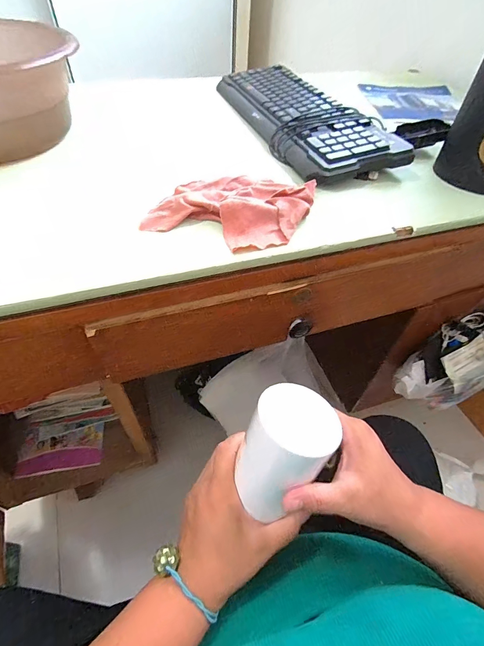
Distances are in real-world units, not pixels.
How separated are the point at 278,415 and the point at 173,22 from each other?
192.2 centimetres

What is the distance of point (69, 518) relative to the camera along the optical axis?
862mm

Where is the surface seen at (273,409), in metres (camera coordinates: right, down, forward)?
(0.025, 0.069, 0.266)

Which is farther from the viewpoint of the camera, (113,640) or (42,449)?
(42,449)

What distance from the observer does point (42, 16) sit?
4.065ft

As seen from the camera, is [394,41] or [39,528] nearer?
[39,528]

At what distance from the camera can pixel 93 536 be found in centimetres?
90.0

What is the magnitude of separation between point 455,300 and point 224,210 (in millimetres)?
492

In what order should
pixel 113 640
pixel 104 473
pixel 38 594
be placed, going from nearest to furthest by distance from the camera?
pixel 113 640 → pixel 38 594 → pixel 104 473

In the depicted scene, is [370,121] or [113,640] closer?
[113,640]

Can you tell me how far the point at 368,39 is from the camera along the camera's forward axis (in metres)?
1.231

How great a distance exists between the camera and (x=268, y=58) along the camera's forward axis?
1602 millimetres

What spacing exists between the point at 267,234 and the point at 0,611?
60.8 cm

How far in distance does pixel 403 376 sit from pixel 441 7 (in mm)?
1108

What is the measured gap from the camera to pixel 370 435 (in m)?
0.295

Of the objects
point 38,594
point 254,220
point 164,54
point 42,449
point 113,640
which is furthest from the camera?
point 164,54

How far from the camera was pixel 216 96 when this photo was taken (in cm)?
68.4

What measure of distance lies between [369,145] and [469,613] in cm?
50.4

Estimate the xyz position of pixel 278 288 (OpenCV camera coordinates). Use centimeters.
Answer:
(4.6, -4.3, 41.8)

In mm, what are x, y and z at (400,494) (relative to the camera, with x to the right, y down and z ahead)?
(133, 143, 281)

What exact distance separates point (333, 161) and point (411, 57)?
42.50 inches

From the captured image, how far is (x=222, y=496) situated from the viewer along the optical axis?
0.964 feet

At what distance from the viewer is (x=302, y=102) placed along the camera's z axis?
1.882 ft
